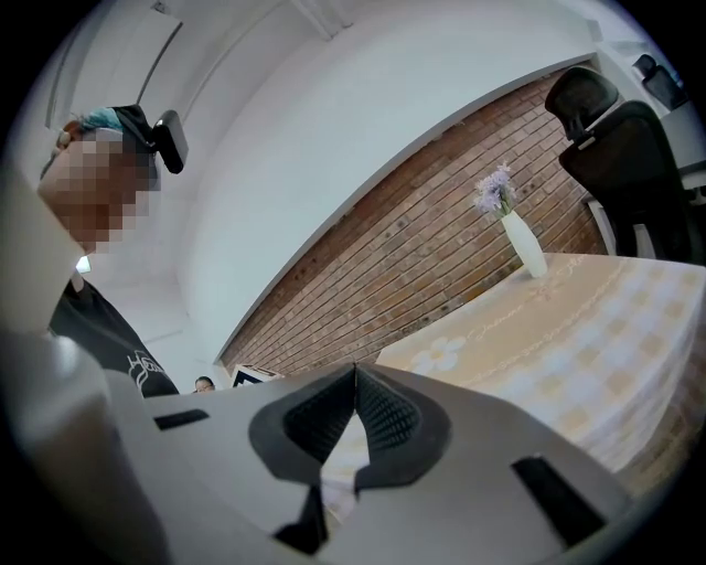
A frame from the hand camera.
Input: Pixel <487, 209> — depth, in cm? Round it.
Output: Maybe 40 cm.
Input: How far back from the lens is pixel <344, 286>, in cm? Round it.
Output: Looks like 97 cm.
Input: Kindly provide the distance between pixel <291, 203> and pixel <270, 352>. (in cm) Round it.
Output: That's roughly 130 cm.
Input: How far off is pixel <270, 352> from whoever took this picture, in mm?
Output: Looks like 1394 mm.
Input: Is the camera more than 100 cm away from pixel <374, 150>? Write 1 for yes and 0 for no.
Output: 0
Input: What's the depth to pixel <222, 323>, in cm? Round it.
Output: That's 149 cm.
